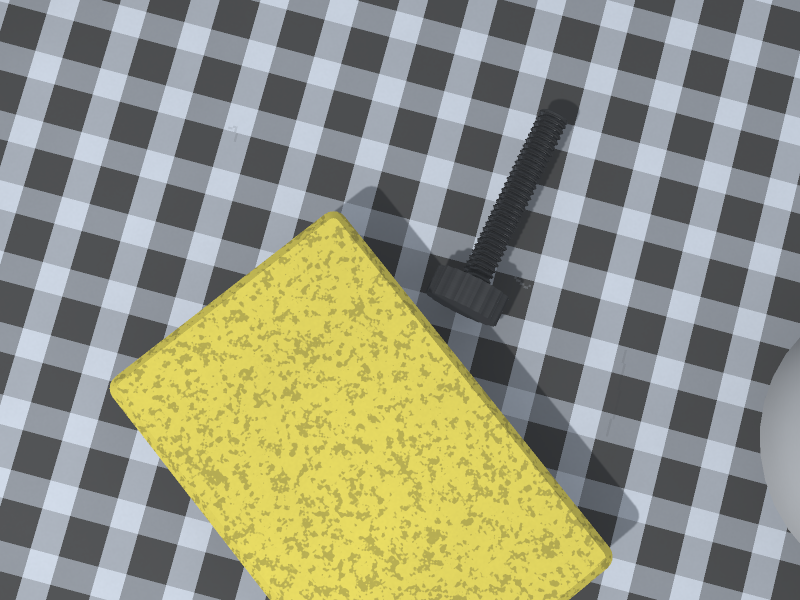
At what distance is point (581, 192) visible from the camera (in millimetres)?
389

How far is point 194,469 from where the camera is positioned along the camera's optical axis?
35.2 cm

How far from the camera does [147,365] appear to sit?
355mm

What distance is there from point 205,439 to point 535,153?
0.351ft

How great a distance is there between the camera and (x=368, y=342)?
14.03 inches

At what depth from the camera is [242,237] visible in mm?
385

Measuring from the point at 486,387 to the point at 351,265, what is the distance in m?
0.051

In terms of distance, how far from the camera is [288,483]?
0.352 m

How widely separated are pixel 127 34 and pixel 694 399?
0.171 meters

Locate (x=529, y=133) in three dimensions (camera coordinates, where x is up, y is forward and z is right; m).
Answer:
(0.041, 0.380, 0.032)

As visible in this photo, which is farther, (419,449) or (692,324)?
(692,324)

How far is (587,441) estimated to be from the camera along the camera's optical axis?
0.382 meters

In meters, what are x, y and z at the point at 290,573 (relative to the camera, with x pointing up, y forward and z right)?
(-0.063, 0.350, -0.025)

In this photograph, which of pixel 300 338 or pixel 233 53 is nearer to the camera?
pixel 300 338

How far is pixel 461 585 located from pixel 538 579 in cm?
1.8

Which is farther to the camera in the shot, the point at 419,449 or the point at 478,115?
the point at 478,115

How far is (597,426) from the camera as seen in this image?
1.253ft
